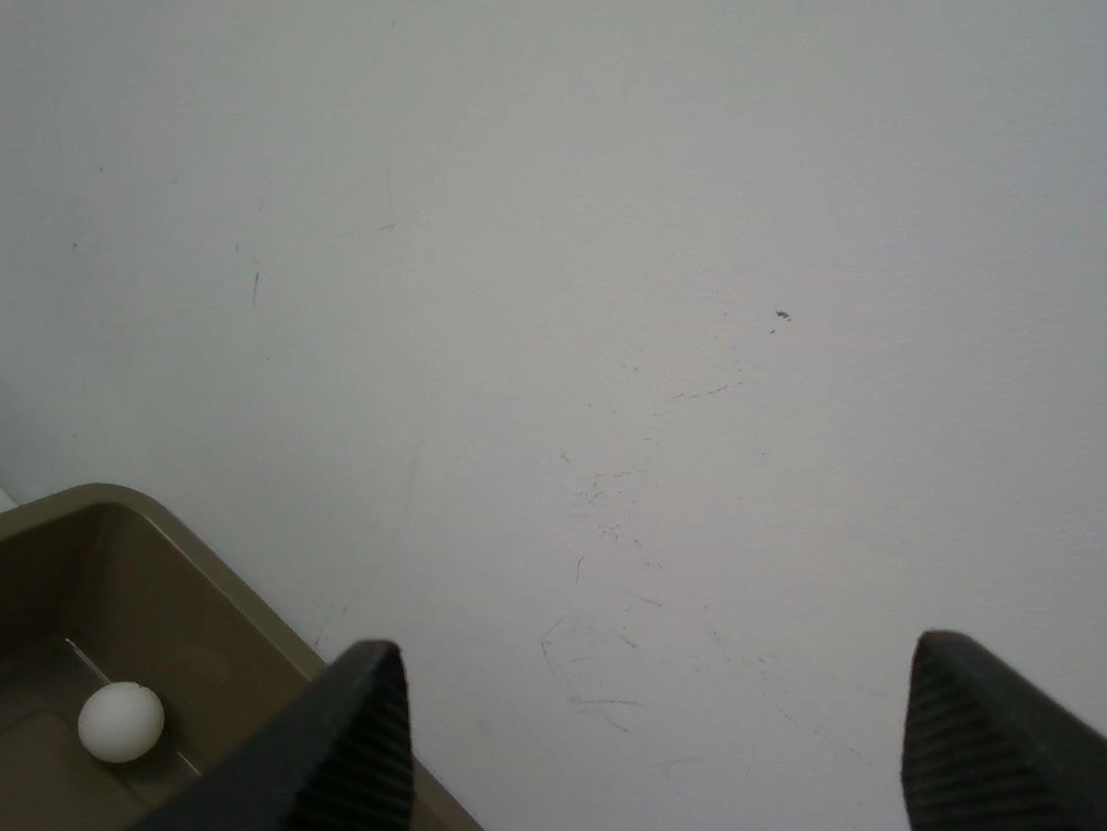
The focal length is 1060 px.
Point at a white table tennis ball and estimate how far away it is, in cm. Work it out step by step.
Position in the image: (119, 727)
Endpoints: (84, 704), (156, 740)
Span in pixels = sqrt((156 - 84)**2 + (740 - 704)**2) = 80 px
Physical span ~ 3.9 cm
Depth = focal length * physical span / span in pixels = 1060 * 3.9 / 80 = 51.7 cm
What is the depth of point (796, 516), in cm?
44.2
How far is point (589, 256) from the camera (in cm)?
44.7
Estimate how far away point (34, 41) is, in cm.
53.1
